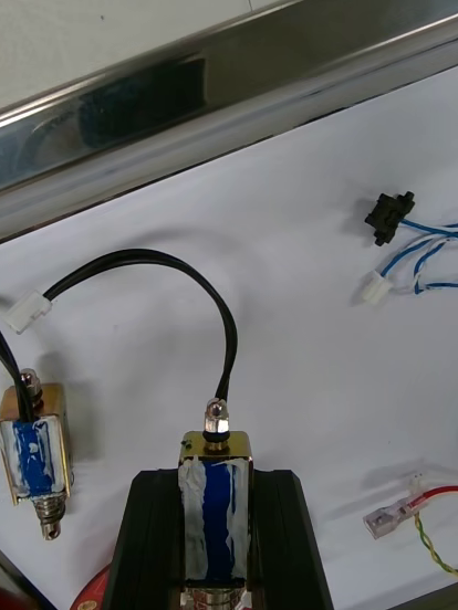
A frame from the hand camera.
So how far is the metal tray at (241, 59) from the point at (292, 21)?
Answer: 10 mm.
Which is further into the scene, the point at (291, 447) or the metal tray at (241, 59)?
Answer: The point at (291, 447).
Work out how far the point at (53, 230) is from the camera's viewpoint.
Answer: 104 mm.
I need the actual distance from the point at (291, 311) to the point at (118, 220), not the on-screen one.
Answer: 54 mm.
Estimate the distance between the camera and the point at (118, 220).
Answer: 106 mm.
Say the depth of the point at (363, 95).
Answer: 103 mm.
